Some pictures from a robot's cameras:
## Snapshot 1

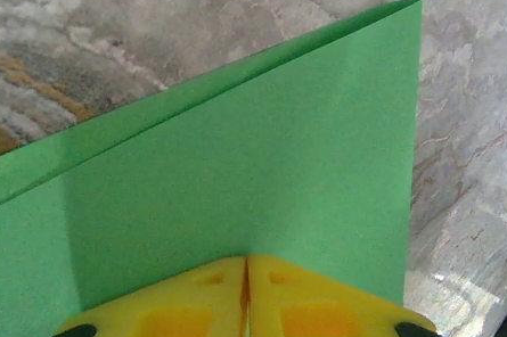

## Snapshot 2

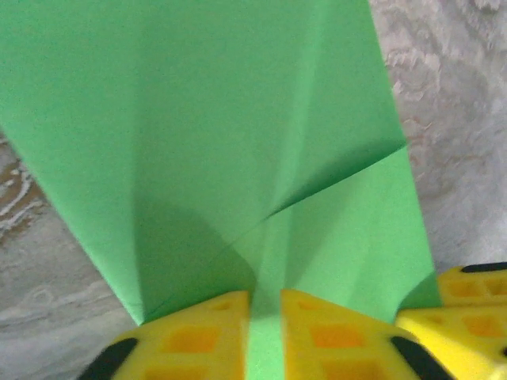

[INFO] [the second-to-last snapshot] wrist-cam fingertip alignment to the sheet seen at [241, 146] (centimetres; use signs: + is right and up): [0.0, 3.2]
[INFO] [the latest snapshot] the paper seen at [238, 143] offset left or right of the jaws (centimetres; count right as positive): -0.6
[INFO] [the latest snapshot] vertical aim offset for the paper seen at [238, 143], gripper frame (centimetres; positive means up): 4.8
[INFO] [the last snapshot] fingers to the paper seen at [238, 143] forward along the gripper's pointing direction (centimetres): 0.9
